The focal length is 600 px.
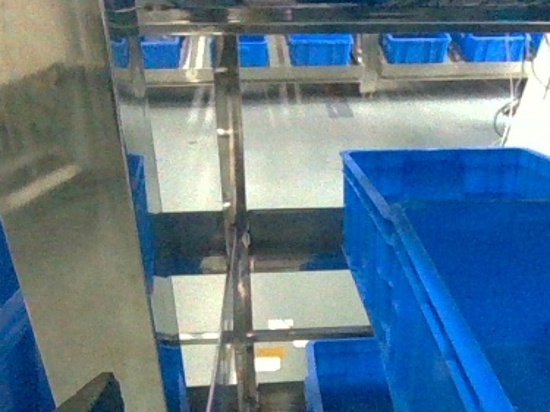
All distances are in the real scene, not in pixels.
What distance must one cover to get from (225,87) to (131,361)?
2.452 feet

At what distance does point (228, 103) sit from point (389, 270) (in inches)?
17.64

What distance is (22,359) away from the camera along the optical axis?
1.256ft

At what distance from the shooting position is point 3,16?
14.2 cm

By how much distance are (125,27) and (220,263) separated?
32.98 inches

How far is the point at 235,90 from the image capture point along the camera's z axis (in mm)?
909

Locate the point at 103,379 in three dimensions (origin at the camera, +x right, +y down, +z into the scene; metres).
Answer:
(-0.027, 0.027, 0.093)

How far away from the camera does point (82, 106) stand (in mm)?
152

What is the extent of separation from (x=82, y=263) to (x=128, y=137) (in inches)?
1.54

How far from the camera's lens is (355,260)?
819mm

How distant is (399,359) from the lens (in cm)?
50.3

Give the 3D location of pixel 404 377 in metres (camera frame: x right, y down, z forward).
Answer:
(0.108, 0.144, 0.482)

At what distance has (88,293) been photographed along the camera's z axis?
17.7 centimetres

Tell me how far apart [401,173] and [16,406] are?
750mm

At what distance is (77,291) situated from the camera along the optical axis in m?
0.177

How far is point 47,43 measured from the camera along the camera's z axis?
14.5 centimetres

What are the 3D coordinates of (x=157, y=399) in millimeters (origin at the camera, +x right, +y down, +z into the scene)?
(-39, 65, 198)
